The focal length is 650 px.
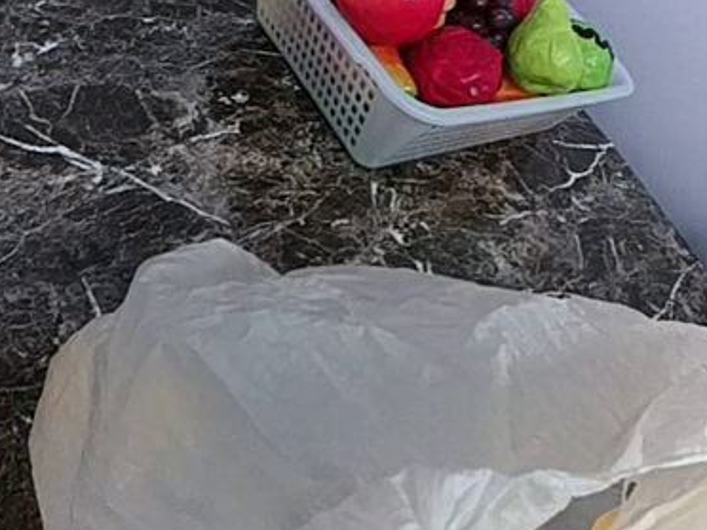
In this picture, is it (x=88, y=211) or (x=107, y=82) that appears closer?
(x=88, y=211)

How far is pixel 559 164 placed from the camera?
2.128ft

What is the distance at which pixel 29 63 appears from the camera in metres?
0.423

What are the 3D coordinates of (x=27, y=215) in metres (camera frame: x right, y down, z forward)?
(-0.198, -0.029, 0.362)

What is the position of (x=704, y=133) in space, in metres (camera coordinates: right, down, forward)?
(0.430, -0.157, 0.710)

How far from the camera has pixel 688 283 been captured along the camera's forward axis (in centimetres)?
64.3

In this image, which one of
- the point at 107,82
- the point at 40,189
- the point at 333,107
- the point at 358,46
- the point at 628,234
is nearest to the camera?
the point at 40,189

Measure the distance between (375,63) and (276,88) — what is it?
0.134 m

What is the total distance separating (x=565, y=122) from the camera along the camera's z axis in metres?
0.706

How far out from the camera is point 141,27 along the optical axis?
0.493 meters

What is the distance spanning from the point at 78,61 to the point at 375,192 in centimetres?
25.1

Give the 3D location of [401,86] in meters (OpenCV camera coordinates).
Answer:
(0.034, -0.126, 0.450)

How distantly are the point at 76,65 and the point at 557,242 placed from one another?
0.433 m

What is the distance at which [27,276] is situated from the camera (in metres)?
0.344

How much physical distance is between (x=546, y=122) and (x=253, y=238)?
1.079ft

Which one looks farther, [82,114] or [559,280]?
[559,280]

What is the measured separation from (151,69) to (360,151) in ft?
0.574

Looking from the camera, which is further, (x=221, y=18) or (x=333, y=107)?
(x=221, y=18)

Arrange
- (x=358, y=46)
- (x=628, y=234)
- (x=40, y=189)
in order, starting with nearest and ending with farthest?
(x=40, y=189), (x=358, y=46), (x=628, y=234)

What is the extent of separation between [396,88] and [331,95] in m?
0.094

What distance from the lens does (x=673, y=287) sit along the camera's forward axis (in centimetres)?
62.5

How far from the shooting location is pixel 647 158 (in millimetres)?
779

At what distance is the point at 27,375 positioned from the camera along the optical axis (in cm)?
31.4
